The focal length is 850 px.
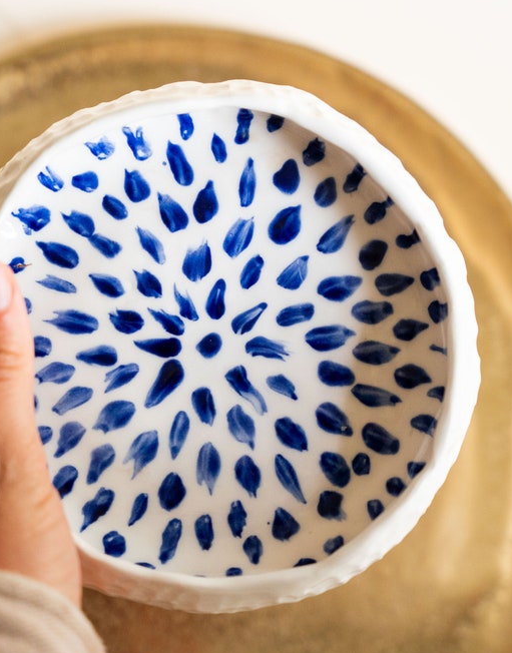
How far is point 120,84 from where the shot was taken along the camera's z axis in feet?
1.43

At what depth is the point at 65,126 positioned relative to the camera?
28cm

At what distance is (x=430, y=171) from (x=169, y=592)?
0.26 metres

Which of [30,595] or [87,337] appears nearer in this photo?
[30,595]

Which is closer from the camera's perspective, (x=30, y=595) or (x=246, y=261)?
(x=30, y=595)

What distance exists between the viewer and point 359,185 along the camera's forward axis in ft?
0.99

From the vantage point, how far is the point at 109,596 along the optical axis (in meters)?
0.40

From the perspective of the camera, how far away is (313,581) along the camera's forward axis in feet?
0.92

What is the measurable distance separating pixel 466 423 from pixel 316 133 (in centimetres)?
11

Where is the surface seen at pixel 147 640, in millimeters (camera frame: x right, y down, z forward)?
(-51, 149, 405)

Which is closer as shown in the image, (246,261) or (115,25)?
(246,261)

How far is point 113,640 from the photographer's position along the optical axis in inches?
15.8

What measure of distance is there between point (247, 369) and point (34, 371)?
8 cm

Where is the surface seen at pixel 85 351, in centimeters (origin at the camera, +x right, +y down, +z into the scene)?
(-6, 1, 30)

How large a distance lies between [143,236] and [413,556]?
220 mm

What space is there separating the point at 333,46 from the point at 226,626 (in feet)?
1.02

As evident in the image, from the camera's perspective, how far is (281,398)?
32cm

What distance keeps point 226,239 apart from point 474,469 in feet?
0.65

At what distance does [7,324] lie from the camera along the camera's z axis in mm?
254

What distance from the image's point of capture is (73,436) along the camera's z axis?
0.31m

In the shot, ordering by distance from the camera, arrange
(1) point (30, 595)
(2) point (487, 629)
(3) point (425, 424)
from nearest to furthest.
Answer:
(1) point (30, 595)
(3) point (425, 424)
(2) point (487, 629)

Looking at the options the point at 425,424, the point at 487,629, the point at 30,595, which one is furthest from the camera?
the point at 487,629

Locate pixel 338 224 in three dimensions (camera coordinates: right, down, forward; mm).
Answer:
(30, -37, 310)
